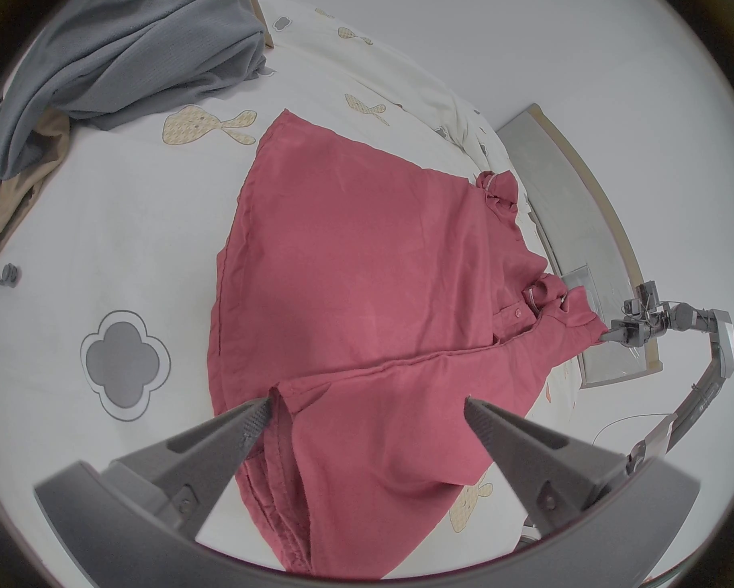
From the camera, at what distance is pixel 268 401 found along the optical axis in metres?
0.086

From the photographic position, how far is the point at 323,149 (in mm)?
160

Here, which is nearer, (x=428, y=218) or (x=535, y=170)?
(x=428, y=218)

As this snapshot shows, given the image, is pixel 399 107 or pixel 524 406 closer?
pixel 524 406

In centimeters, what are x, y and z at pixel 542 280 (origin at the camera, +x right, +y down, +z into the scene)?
(33.8, -2.8, 32.9)

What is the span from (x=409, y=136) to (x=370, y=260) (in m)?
0.304

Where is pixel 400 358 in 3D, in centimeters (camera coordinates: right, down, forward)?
(2.3, 4.3, 13.7)

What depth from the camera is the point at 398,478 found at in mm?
99

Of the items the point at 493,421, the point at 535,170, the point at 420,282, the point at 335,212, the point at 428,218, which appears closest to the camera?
the point at 493,421

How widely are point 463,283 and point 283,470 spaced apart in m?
0.204

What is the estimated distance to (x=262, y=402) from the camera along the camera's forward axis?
0.081 metres

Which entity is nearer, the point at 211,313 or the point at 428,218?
the point at 211,313

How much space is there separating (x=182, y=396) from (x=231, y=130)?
19.2 centimetres

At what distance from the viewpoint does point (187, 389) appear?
0.071m

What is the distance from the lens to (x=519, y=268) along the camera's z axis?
0.320 meters

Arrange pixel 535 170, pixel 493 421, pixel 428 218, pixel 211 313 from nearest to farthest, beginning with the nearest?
pixel 493 421 < pixel 211 313 < pixel 428 218 < pixel 535 170

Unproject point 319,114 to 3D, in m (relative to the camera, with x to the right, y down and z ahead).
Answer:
(-0.054, -0.210, 0.195)

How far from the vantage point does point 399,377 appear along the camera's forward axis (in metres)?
0.122

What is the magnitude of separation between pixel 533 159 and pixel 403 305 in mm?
1377

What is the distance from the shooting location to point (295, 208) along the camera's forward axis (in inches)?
5.08

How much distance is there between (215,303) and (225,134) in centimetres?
14.2

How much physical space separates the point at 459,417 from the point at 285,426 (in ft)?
0.378

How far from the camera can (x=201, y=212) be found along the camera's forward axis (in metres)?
0.098
